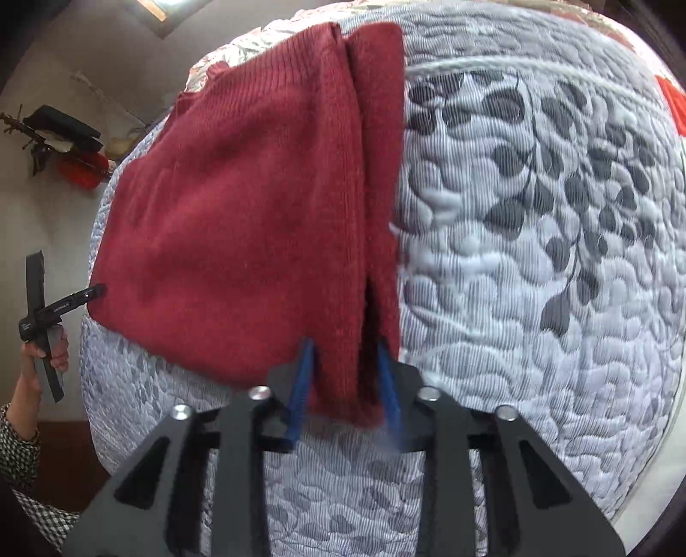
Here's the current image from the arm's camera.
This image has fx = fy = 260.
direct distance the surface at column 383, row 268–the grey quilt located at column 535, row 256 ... 88 mm
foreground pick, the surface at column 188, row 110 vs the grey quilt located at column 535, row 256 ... the grey quilt located at column 535, row 256
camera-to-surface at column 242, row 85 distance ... 173 mm
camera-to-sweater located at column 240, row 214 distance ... 167 mm
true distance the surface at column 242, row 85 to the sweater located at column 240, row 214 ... 130 mm
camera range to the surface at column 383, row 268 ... 138 mm
